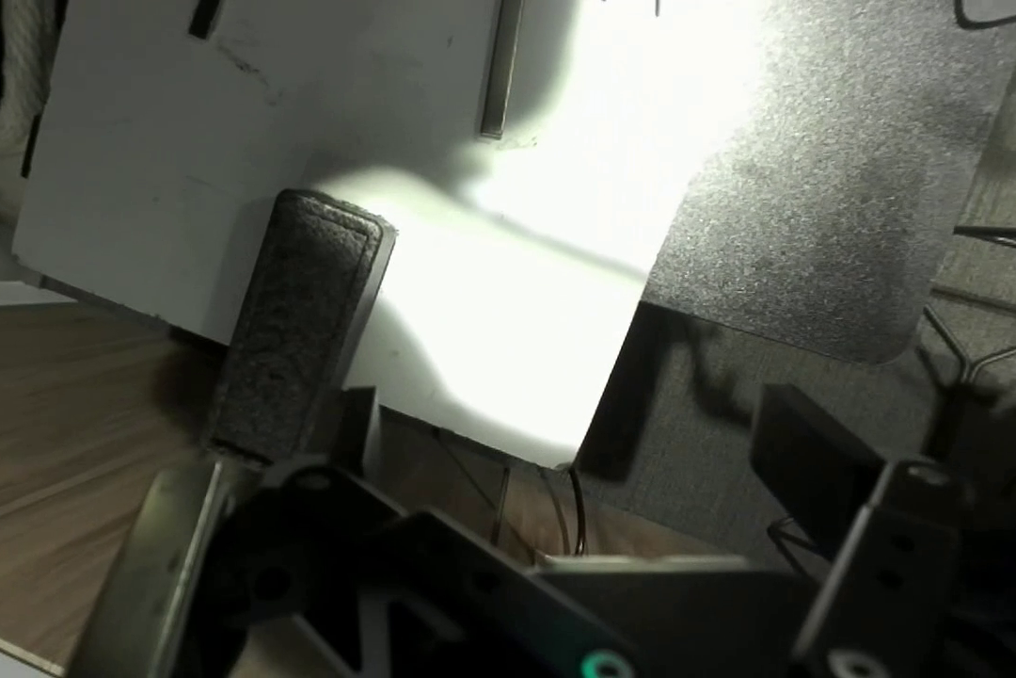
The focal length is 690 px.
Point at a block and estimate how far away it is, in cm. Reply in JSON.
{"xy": [297, 319], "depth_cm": 30.3}
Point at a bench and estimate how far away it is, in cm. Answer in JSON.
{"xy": [127, 188], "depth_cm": 34.1}
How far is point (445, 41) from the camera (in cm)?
31.1
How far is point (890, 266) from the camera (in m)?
0.356
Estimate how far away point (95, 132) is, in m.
0.341
